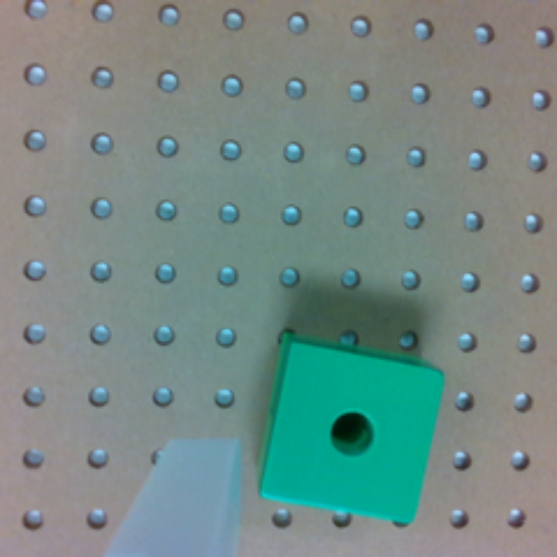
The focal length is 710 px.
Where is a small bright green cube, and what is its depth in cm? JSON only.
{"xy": [351, 411], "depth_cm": 26.7}
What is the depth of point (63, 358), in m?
0.285
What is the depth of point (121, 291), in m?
0.285
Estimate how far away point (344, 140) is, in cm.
28.9
